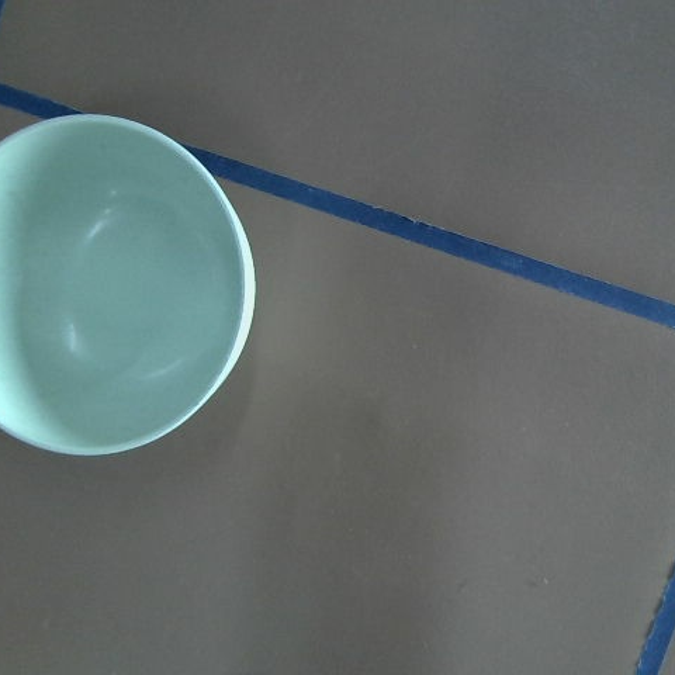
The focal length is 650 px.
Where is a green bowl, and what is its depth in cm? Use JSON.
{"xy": [108, 270], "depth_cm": 29.8}
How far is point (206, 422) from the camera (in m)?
0.313
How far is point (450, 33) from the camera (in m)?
0.298
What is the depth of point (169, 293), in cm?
29.7
